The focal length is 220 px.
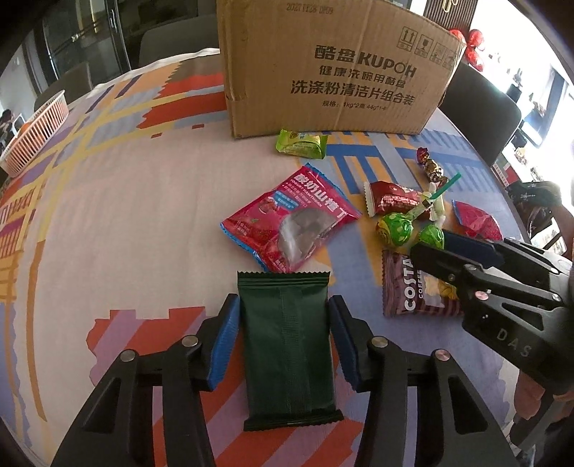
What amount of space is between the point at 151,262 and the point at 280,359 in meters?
0.10

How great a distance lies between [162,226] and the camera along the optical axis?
14.4cm

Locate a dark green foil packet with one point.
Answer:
(287, 345)

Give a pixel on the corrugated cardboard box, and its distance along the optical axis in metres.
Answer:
(333,68), 0.132 metres

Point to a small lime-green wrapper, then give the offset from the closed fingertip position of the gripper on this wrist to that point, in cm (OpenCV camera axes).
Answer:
[300,144], offset (1.4, -11.8, 4.2)

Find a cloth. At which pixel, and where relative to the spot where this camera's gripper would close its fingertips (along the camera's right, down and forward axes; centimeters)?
[125,201], offset (-13.7, -7.2, 2.2)

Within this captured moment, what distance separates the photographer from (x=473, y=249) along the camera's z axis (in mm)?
116

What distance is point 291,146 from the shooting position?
173 millimetres

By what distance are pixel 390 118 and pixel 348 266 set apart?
0.17m

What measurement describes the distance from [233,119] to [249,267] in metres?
0.13

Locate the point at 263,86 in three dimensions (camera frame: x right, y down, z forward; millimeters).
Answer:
(-16, -123, 139)

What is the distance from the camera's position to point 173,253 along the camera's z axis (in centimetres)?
13.6

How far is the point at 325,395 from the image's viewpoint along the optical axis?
3.67 inches

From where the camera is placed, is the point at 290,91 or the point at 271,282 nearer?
the point at 271,282

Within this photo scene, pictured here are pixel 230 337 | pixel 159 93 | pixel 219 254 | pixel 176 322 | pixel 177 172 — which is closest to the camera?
pixel 230 337

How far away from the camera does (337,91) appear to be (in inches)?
6.06

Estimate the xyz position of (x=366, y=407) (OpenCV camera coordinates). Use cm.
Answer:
(5.0, 9.8, 9.9)

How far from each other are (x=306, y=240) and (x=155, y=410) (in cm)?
14.7

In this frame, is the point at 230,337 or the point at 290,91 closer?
the point at 230,337

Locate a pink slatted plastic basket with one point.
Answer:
[37,126]

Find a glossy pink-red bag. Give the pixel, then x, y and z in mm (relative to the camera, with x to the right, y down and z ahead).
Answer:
[290, 223], at (4, -13, 134)

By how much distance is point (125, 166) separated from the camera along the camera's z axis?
17.2 cm

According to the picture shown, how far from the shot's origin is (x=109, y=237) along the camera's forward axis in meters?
0.14
